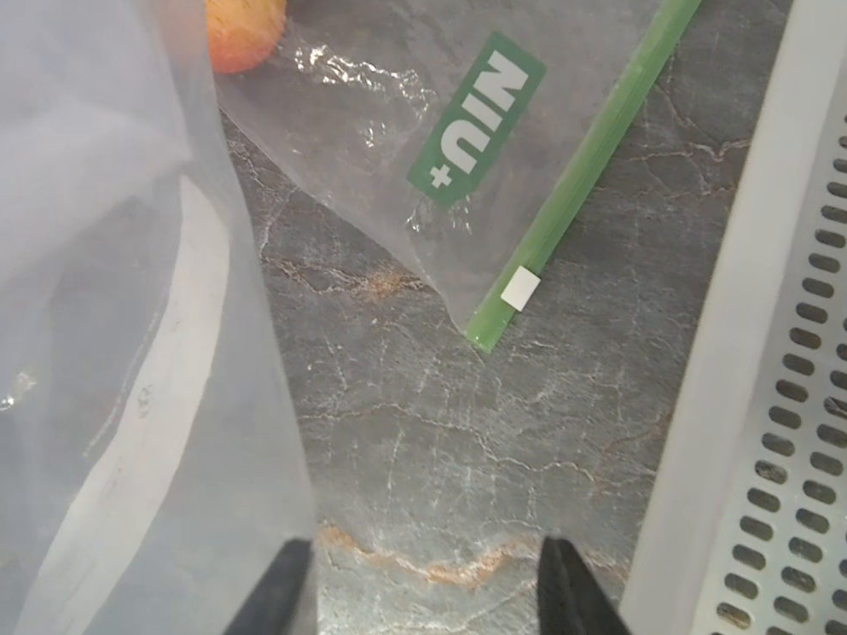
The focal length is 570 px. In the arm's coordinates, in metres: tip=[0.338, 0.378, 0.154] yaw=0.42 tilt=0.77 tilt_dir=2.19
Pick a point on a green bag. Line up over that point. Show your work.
Green bag: at (530, 19)
Where the gripper would land: (492, 495)
Offset right in the image ≈ 0.023 m
Offset up in the image ≈ 0.170 m
Image right, in the arm's axes = (cos(yaw), sin(yaw)) = (cos(0.42), sin(0.42)) = (0.913, 0.408)
Image up, in the arm's axes = (-sin(yaw), cos(yaw)) = (-0.408, 0.913)
Move = offset right × image right + offset up × image up = 0.023 × (0.913, 0.408) + 0.170 × (-0.408, 0.913) = (-0.048, 0.165) m
Goal = tip + move = (0.338, 0.378) + (-0.048, 0.165) = (0.290, 0.543) m
Distance to move = √((-0.048)² + 0.165²) = 0.172 m
Lined up before the move (within 0.02 m)? 0.172 ≥ 0.02, so no
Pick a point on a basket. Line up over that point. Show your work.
Basket: at (744, 375)
Where the gripper would land: (492, 495)
Offset right in the image ≈ 0.064 m
Offset up in the image ≈ 0.034 m
Image right, in the arm's axes = (cos(yaw), sin(yaw)) = (cos(0.42), sin(0.42)) = (0.913, 0.408)
Image up, in the arm's axes = (-sin(yaw), cos(yaw)) = (-0.408, 0.913)
Move = offset right × image right + offset up × image up = 0.064 × (0.913, 0.408) + 0.034 × (-0.408, 0.913) = (0.045, 0.057) m
Goal = tip + move = (0.338, 0.378) + (0.045, 0.057) = (0.383, 0.435) m
Distance to move = √(0.045² + 0.057²) = 0.073 m
Lined up before the move (within 0.02 m)? 0.073 ≥ 0.02, so no
